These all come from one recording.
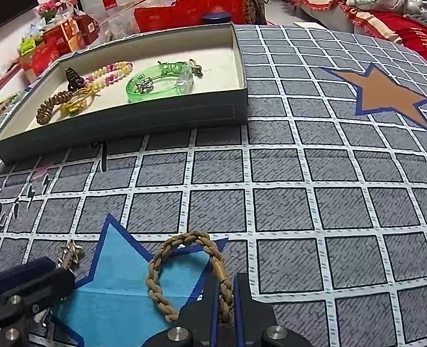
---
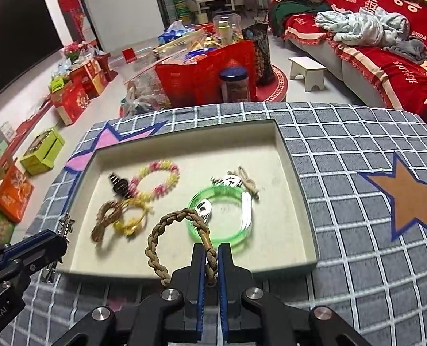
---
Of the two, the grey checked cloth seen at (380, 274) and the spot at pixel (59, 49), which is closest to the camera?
It's the grey checked cloth seen at (380, 274).
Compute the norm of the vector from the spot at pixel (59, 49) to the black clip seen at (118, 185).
The distance is about 311.0 cm.
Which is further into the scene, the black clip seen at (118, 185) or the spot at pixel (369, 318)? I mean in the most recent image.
The black clip seen at (118, 185), it's more distant.
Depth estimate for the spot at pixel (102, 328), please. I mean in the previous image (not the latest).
12.5 cm from the camera.
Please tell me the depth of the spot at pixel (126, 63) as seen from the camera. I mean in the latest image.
Maybe 78.0 cm.
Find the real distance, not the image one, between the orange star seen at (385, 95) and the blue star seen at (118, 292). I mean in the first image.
The distance is about 33.2 cm.
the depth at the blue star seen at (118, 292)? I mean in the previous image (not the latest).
14.0 cm, roughly.
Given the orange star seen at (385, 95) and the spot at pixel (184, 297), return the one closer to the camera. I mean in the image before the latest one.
The spot at pixel (184, 297) is nearer the lens.
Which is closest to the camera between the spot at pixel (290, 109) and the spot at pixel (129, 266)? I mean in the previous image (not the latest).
It looks like the spot at pixel (129, 266) is nearer.
